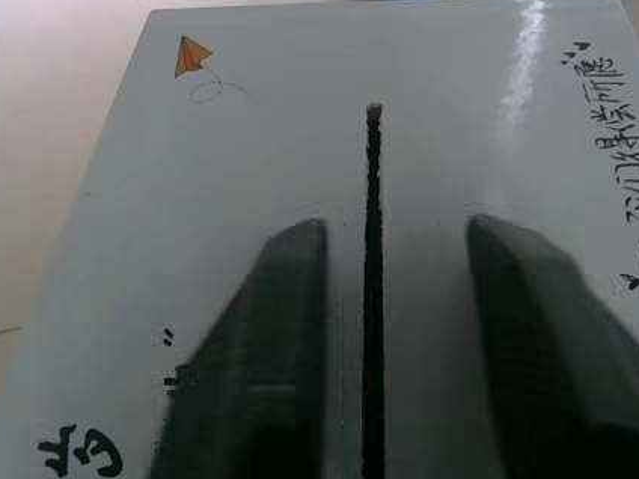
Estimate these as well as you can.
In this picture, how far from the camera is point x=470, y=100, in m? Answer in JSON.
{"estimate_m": 0.13}
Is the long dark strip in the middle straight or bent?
The long dark strip is straight.
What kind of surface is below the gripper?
A smooth whitish surface with printed writing
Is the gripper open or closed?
Open
